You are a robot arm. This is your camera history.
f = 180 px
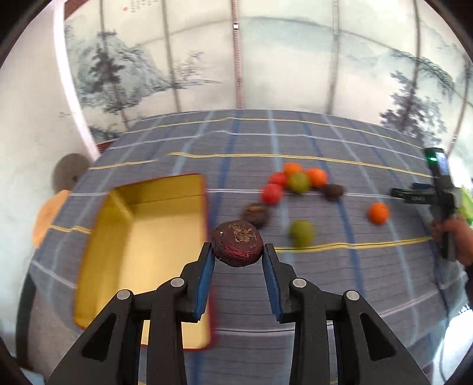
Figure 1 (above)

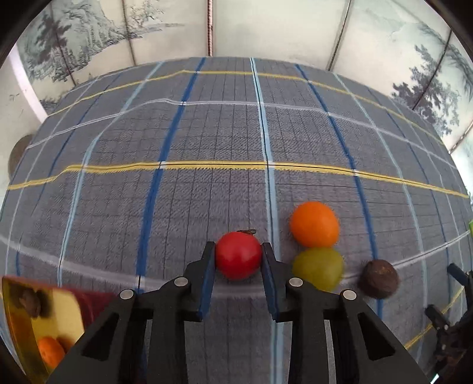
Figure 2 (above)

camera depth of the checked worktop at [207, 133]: 18.4 cm
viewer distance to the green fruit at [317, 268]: 9.6 cm
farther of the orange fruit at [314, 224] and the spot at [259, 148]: the spot at [259, 148]
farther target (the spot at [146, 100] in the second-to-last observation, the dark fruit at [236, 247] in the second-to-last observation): the spot at [146, 100] in the second-to-last observation
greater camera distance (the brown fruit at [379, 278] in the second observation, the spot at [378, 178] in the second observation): the spot at [378, 178] in the second observation
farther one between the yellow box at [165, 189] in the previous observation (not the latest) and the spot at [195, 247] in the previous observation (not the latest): the yellow box at [165, 189] in the previous observation (not the latest)
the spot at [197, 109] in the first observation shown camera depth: 104.4 cm
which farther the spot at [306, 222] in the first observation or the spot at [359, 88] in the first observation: the spot at [359, 88] in the first observation
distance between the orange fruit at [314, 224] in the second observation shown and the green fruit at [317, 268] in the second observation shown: 3.0 cm
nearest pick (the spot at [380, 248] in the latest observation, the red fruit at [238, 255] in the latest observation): the red fruit at [238, 255] in the latest observation
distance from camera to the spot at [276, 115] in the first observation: 55.1 cm
